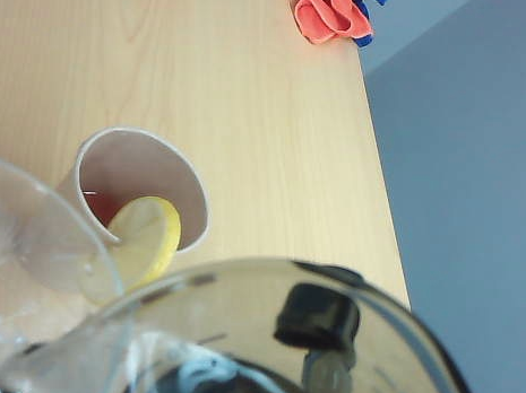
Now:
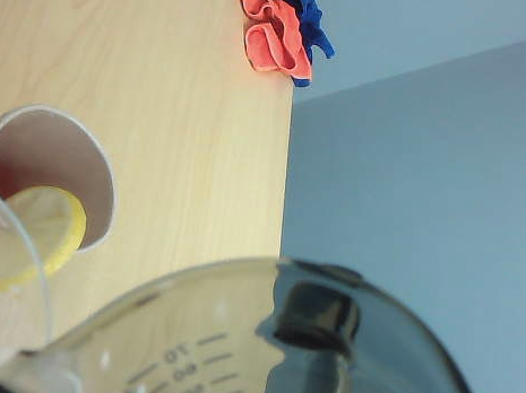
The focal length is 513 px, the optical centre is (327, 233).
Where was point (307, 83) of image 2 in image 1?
[369, 39]
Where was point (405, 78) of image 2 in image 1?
[476, 1]
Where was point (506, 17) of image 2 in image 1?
out of view
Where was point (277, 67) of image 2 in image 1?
[334, 33]
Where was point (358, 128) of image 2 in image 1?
[441, 71]
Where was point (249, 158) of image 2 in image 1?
[333, 131]
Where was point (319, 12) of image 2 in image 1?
out of view
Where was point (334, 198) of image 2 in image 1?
[437, 150]
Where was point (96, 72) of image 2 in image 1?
[166, 93]
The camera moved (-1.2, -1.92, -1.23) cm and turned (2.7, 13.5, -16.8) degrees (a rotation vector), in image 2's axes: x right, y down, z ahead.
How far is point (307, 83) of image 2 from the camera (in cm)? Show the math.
Match in image 1: (369, 39)
Lens distortion: small
With the camera's turn undone = (369, 39) rotated by (-2.7, -13.5, 16.8) degrees = (300, 69)
Parallax in y = 69 − 83 = -14 px
Pixels from centre = 69 − 233 = -164 px
Depth = (focal length × move down − pixels from centre × move ahead) ÷ parallax = (513 × (-1.92) − (-164) × (-1.23)) ÷ (-14) = (-984.96 − 201.72) ÷ (-14) = -1186.68 ÷ (-14) = 84.8 cm
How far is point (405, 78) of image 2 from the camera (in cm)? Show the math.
Match in image 1: (476, 1)
Lens distortion: small
With the camera's turn undone = (476, 1) rotated by (-2.7, -13.5, 16.8) degrees = (404, 72)
Parallax in y = 72 − 78 = -6 px, too small to triangulate
Estimated depth ≈ 222.8 cm
